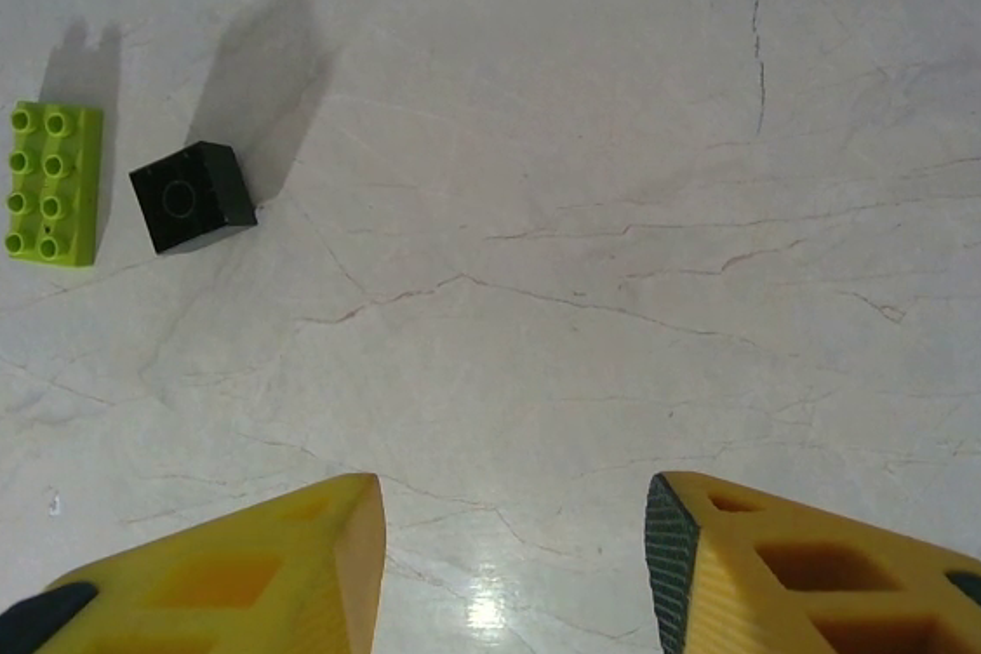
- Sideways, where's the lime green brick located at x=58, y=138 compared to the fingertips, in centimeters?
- 17.7 centimeters left
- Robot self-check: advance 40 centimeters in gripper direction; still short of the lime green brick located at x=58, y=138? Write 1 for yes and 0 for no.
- 0
